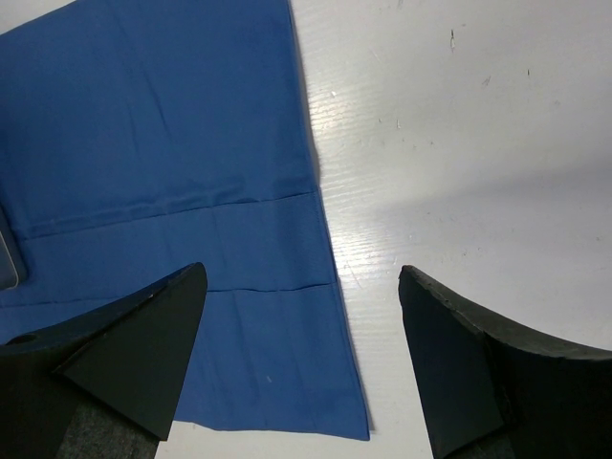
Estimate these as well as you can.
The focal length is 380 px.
Relative to the camera, pixel x=463, y=418 sits at a depth of 0.084m.
Relative to the camera, pixel x=520, y=196 sits at a depth of 0.211m.
Relative to the camera, pixel x=149, y=373 sits at a depth of 0.100m.
Relative to the camera, pixel x=203, y=357 sits at a depth of 0.321m.
Relative to the camera, pixel x=277, y=405 sits at a depth of 0.309m.
